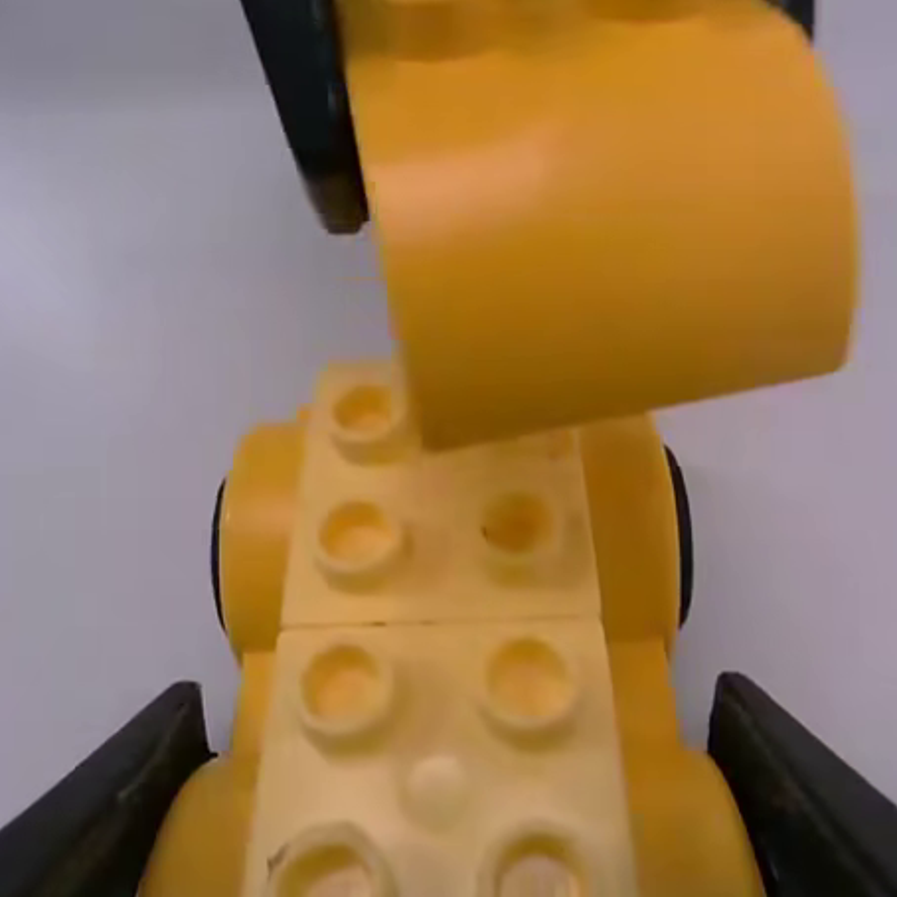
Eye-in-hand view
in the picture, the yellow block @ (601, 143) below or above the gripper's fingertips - Above.
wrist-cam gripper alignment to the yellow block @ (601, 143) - Right 1 centimeter; up 7 centimeters.
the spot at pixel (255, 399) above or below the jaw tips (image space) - Above.
